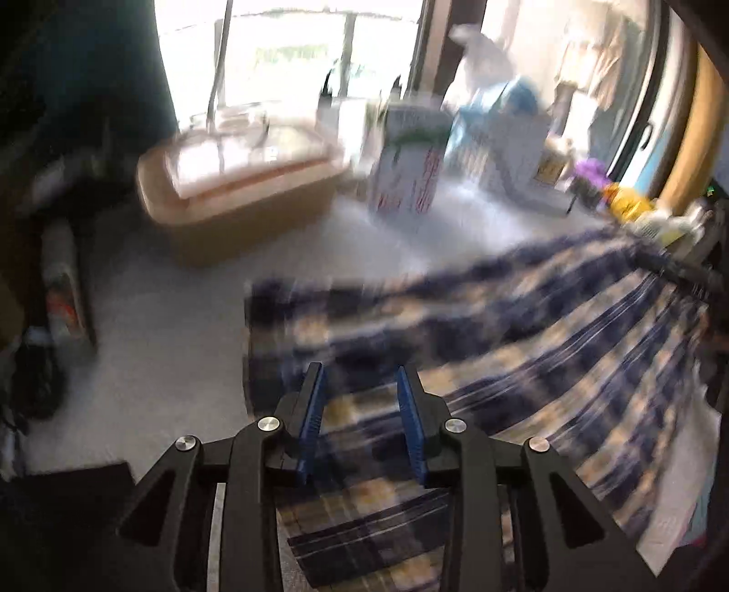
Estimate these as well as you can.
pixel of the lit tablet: Not found.
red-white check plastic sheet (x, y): Not in frame.
